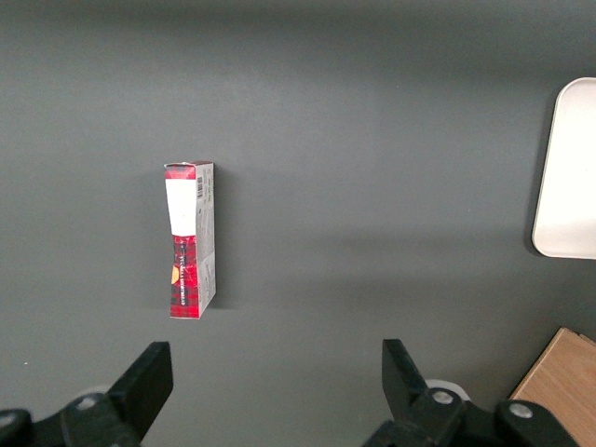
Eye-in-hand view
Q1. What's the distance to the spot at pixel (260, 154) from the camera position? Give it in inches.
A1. 20.5 in.

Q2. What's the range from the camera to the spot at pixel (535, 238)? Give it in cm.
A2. Looks like 54.6 cm.

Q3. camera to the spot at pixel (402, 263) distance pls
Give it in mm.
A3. 555 mm from the camera.

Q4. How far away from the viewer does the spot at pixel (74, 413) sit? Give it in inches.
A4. 3.6 in.

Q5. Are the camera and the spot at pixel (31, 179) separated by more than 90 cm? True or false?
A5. False.

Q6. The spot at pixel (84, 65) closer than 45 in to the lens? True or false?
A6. True.

